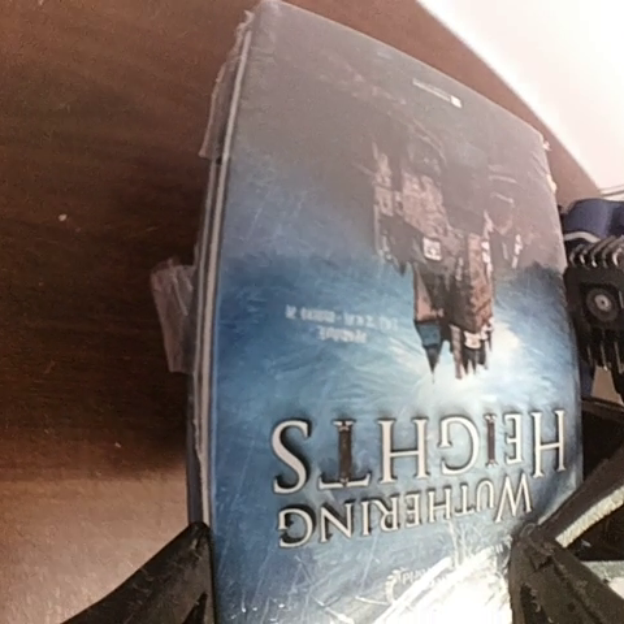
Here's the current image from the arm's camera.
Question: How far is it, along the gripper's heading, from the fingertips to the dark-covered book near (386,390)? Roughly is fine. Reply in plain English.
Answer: The dark-covered book near (386,390): 0.03 meters.

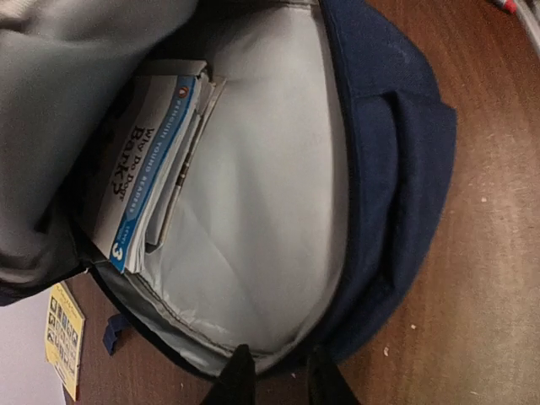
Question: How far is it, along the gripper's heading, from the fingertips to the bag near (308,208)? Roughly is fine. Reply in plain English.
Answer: The bag near (308,208): 0.08 meters.

